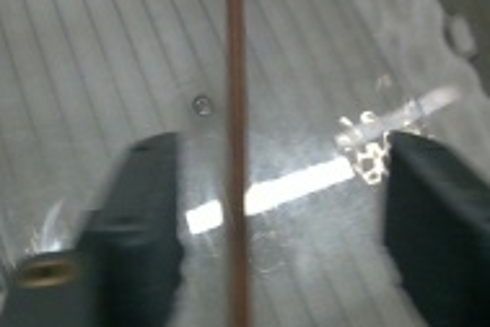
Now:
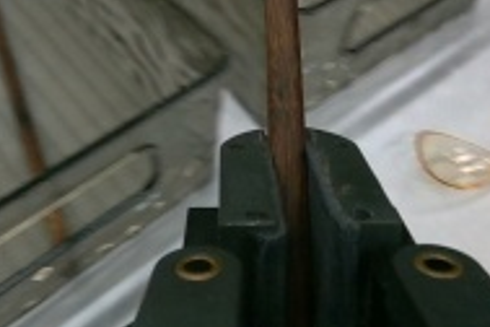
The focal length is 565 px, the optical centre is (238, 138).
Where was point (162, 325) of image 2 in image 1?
on the gripper
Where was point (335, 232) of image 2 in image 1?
on the gripper
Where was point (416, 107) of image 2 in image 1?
out of view
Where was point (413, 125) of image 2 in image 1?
out of view
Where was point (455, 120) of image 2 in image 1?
out of view
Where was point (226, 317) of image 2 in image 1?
on the gripper
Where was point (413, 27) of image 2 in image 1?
out of view
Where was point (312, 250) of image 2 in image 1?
on the gripper
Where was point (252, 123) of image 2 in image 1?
out of view
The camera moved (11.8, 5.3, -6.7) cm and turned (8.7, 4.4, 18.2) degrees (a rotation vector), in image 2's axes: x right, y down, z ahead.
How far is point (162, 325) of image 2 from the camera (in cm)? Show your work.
Same point in image 1: it moves with the camera, so can't triangulate
Depth: about 6.1 cm
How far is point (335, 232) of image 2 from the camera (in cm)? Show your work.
Same point in image 1: it moves with the camera, so can't triangulate
Depth: about 7.8 cm
